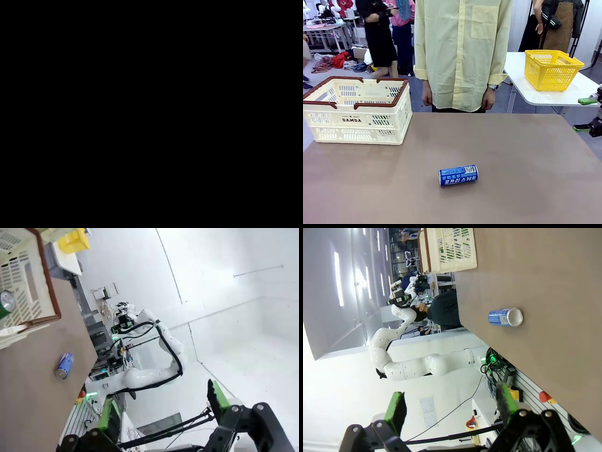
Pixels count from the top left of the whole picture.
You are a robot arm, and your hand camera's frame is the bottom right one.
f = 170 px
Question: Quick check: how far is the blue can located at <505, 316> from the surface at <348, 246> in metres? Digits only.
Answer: 4.02

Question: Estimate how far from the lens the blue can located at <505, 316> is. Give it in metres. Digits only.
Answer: 0.46

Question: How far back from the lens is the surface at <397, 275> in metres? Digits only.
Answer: 5.93

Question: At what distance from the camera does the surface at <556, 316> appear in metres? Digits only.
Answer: 0.33

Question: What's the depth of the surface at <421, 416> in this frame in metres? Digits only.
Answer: 2.23

